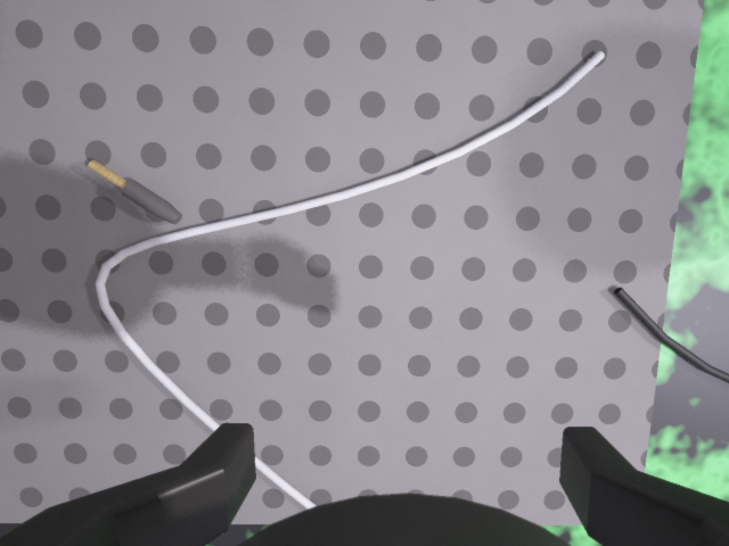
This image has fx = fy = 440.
Prompt: What's the remaining forward stroke to the plug at (139, 195) (centimetres)?
Response: 8.2

Prompt: how far left right up down to get on point (190, 135)
Measure in centimetres.
Response: 9.3 to the left, 9.2 up

Prompt: Relative to the gripper, how far over to the left or right is the plug at (139, 195) (centimetres)?
Response: 11.3 to the left

Prompt: Relative to the hand, does point (455, 188) fall on the left or right?
Response: right

Prompt: if the hand moves 14 centimeters straight ahead, does it still fall short of point (455, 188)
Answer yes or no.
Response: No

Prompt: Give me the fingertip distance to point (542, 337). Measure in centimetres.
Response: 11.4

Prompt: How far does the hand need to go straight ahead to be even with point (190, 135) (centimetres)?
Response: 9.0

